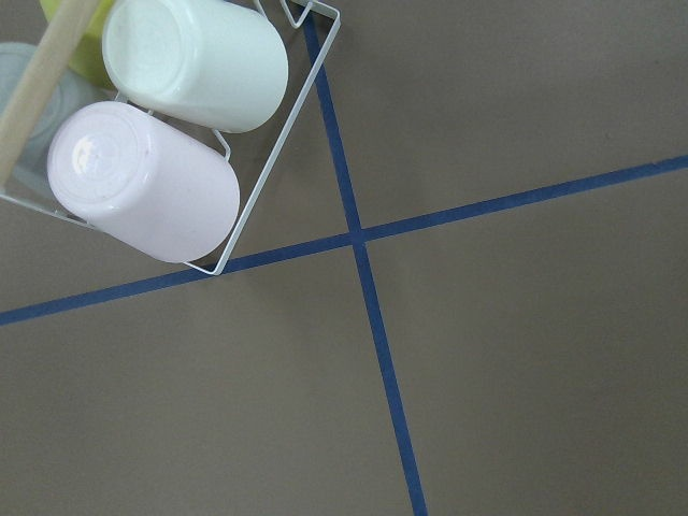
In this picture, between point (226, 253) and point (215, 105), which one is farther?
point (226, 253)

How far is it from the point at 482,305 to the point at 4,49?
0.331 m

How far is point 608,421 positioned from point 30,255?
18.19 inches

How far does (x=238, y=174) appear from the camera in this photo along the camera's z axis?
39.6 cm

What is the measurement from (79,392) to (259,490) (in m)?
0.159

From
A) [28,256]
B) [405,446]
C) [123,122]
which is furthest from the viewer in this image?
[28,256]

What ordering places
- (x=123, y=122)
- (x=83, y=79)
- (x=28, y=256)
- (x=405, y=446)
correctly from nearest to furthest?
(x=123, y=122), (x=83, y=79), (x=405, y=446), (x=28, y=256)

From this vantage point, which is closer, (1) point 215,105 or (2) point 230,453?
(1) point 215,105

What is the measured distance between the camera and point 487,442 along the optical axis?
1.213 feet

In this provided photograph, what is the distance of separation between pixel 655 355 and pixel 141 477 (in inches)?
15.59

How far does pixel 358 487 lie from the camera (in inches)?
14.61

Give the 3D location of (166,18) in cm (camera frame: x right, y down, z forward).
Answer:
(-8.4, -11.4, 23.5)

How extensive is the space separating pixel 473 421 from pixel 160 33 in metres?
0.321

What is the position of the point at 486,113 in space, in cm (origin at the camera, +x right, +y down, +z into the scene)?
(11.1, -11.6, 39.2)

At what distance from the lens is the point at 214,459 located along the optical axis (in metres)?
0.377

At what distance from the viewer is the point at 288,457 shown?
0.375 metres

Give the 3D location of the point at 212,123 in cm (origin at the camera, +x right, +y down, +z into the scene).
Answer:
(-7.6, -7.9, 28.6)

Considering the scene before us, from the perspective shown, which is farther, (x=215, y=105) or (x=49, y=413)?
(x=49, y=413)

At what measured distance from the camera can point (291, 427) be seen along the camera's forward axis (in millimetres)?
377

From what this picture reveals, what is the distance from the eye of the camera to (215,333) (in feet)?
1.265

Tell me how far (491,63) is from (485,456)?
11.86 inches

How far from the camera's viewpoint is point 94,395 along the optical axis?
0.386 metres

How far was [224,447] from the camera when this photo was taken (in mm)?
378
